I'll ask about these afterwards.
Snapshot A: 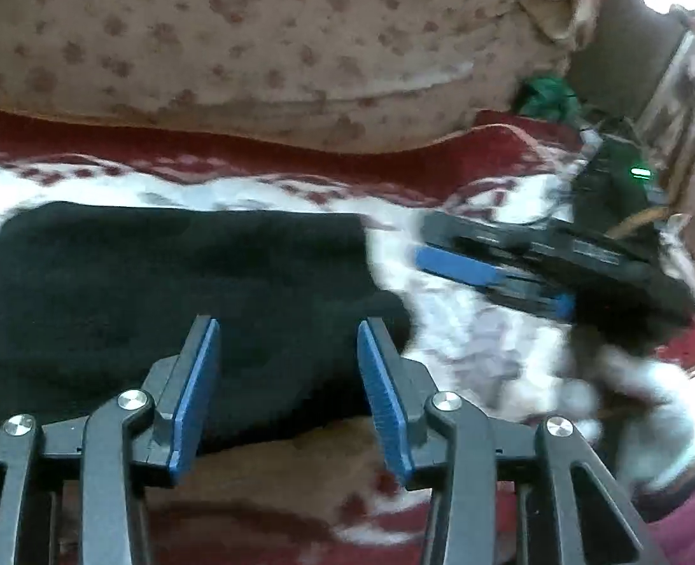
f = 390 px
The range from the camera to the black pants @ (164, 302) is 7 in.
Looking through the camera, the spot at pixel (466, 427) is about 3 in away.
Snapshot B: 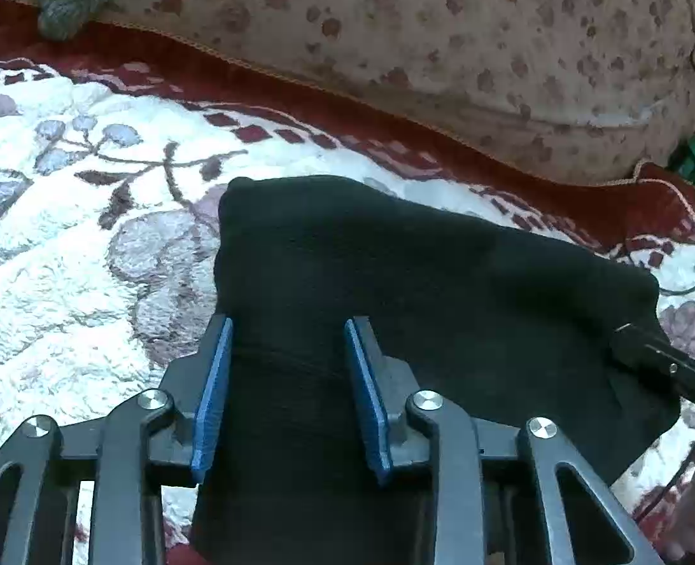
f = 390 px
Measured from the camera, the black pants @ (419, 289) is 6 in away.
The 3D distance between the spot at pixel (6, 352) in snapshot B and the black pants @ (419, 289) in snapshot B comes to 7 in.
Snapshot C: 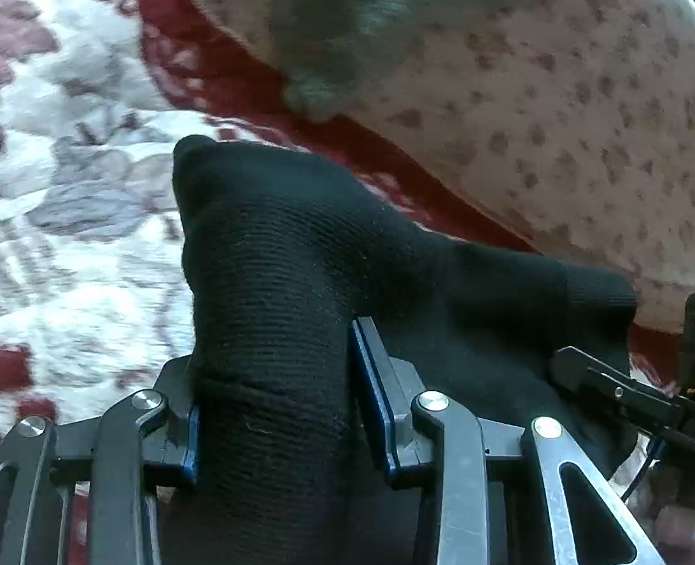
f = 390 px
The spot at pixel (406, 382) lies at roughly 4 in from the camera.
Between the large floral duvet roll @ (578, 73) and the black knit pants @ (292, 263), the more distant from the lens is the large floral duvet roll.
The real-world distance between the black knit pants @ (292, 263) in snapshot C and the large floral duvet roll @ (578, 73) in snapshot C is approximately 22 in.
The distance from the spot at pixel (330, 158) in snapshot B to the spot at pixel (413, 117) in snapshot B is 7 in.
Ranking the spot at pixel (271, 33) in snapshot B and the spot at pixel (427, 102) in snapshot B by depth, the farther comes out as the spot at pixel (427, 102) in snapshot B.
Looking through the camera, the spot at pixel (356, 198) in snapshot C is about 5 in away.
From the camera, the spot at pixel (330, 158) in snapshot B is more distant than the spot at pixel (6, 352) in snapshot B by 7 in.
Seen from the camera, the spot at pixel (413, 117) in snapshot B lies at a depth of 17 in.
